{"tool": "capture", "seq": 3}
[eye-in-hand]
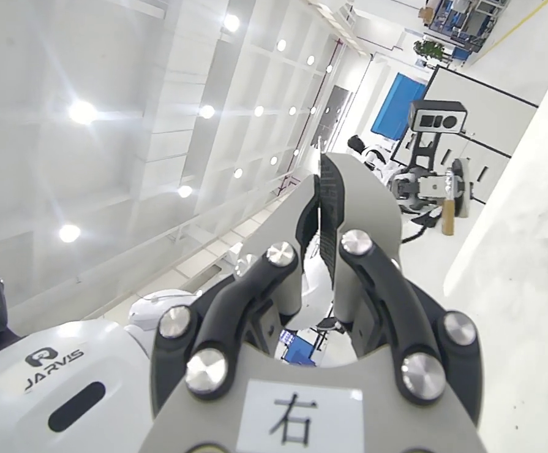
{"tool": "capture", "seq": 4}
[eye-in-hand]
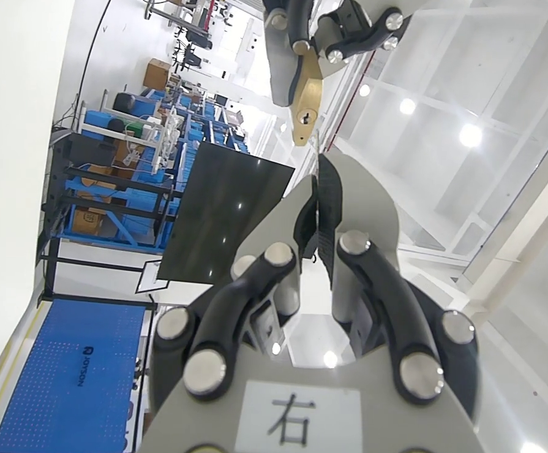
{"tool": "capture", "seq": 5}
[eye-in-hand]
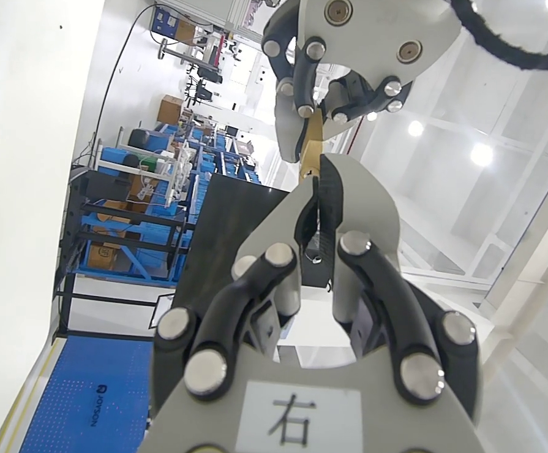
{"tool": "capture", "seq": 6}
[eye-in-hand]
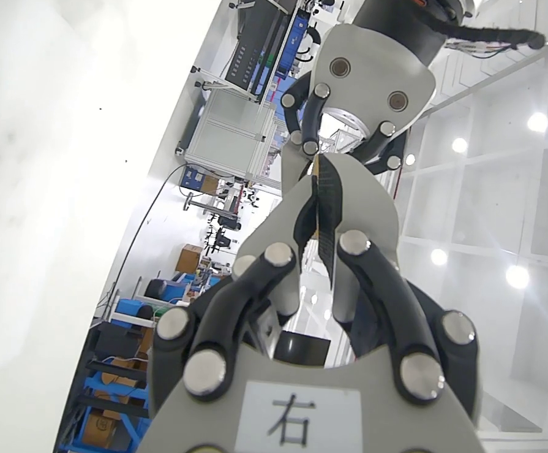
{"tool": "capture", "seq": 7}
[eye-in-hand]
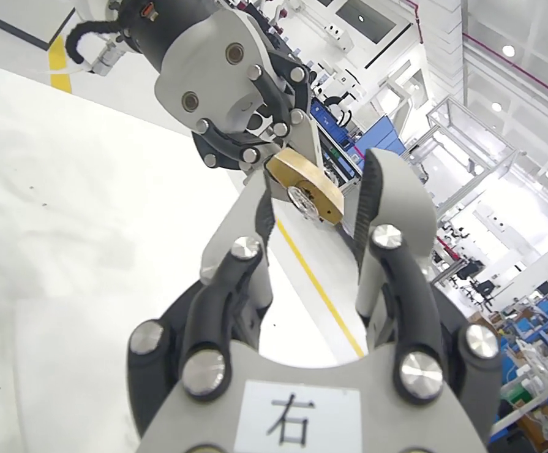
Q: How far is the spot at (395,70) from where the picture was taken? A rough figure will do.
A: 17 feet
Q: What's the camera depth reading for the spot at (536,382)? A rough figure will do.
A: 8 feet
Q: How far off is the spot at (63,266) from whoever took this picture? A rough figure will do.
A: 1 foot
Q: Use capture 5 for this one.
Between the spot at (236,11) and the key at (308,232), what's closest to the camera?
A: the key at (308,232)
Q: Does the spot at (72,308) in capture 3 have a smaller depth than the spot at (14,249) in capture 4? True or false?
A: false
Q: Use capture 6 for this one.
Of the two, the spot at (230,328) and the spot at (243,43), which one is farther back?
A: the spot at (243,43)
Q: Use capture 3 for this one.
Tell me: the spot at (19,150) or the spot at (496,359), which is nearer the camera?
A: the spot at (496,359)
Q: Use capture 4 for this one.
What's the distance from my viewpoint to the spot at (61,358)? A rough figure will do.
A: 10 feet
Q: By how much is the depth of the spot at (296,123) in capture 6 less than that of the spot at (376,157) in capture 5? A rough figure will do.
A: 15 feet
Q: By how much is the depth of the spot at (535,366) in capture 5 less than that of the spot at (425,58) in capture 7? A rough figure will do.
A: 8 feet
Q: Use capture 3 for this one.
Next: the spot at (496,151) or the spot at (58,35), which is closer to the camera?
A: the spot at (496,151)
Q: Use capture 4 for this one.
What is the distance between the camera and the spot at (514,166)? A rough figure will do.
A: 9 feet
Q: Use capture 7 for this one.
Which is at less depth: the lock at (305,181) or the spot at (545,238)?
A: the lock at (305,181)
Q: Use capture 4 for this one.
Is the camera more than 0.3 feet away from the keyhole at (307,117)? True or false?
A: true
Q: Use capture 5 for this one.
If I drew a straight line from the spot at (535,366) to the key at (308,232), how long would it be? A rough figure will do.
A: 13 feet
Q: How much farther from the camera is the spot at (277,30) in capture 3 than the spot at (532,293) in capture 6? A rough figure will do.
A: 5 feet
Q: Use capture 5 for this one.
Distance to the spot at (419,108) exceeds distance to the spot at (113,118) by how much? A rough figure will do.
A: 3 feet
